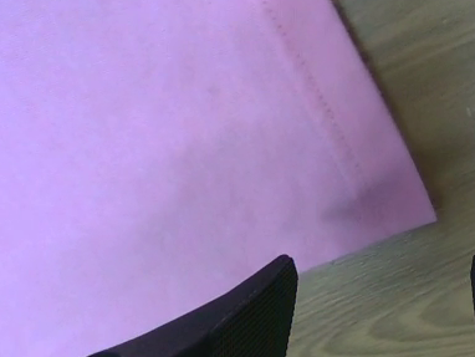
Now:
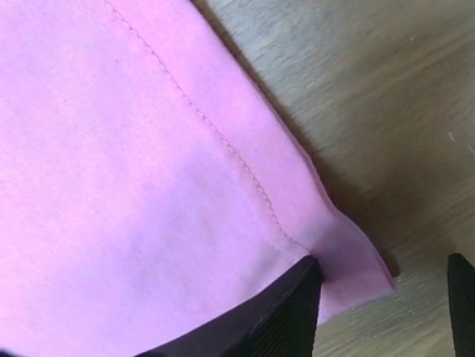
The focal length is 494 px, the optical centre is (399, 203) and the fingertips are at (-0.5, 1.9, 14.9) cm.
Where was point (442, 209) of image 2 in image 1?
[452, 177]
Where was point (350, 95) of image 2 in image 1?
[385, 64]
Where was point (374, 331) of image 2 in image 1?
[377, 286]
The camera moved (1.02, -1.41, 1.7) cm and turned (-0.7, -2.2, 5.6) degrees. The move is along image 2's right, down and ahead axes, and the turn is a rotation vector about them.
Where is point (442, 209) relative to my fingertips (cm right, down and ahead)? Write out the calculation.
Same point in image 1: (452, 177)
Lens distortion: small
Without the rotation = (452, 177) rotated by (0.7, 2.2, -5.6) degrees = (468, 165)
Shift in y = 165 − 209 = -44 px
Pixels from centre = 165 − 203 = -38 px
Depth = (focal length × move down − pixels from centre × move ahead) ÷ shift = (494 × (-1.41) − (-38) × 1.7) ÷ (-44) = (-696.54 − (-64.6)) ÷ (-44) = -631.94 ÷ (-44) = 14.4 cm
Right of the camera = (x − centre x) × depth ÷ focal length = (442 − 399) × 14.4 ÷ 494 = 1.3 cm
Down from the camera = (y − centre y) × depth ÷ focal length = (209 − 203) × 14.4 ÷ 494 = 0.2 cm
From the fingertips = (right, down, depth) − fingertips = (1.3, 0.2, 14.4) − (-0.5, 1.9, 14.9) = (1.8, -1.7, -0.5) cm
Between the fingers? maybe
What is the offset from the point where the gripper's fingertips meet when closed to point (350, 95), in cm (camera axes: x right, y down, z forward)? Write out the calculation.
Same point in image 1: (385, 64)
Lens distortion: small
Without the rotation = (385, 64) rotated by (0.7, 2.2, -5.6) degrees = (390, 59)
Shift in x = 390 − 350 = 40 px
Pixels from centre = 390 − 399 = -9 px
Depth = (focal length × move right − pixels from centre × move ahead) ÷ shift = (494 × 1.02 − (-9) × 1.7) ÷ 40 = (503.88 − (-15.3)) ÷ 40 = 519.18 ÷ 40 = 13.0 cm
Right of the camera = (x − centre x) × depth ÷ focal length = (350 − 399) × 13.0 ÷ 494 = -1.3 cm
Down from the camera = (y − centre y) × depth ÷ focal length = (95 − 203) × 13.0 ÷ 494 = -2.8 cm
From the fingertips = (right, down, depth) − fingertips = (-1.3, -2.8, 13.0) − (-0.5, 1.9, 14.9) = (-0.8, -4.7, -1.9) cm
Between the fingers? no
